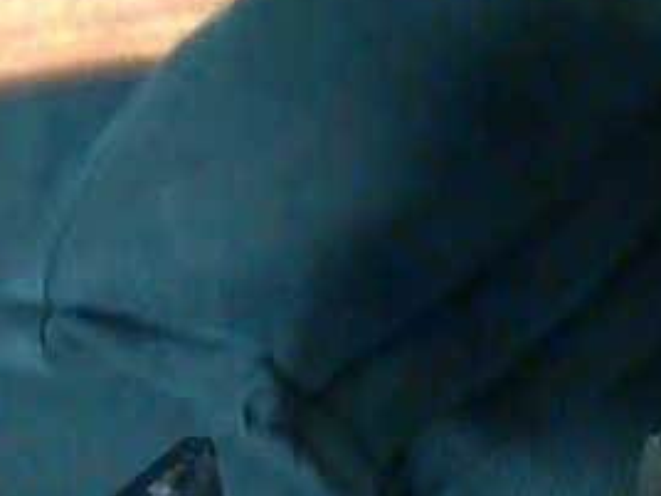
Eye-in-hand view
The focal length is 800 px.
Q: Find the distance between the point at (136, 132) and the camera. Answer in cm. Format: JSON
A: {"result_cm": 14.2}
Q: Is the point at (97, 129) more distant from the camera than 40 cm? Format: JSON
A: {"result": false}
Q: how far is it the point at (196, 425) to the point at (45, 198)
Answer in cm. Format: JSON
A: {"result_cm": 5.3}
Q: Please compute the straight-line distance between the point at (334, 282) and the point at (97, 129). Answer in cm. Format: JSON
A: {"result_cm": 6.2}
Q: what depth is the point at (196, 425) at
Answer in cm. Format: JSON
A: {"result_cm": 14.8}
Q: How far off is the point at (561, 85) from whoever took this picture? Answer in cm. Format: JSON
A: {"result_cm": 11.3}
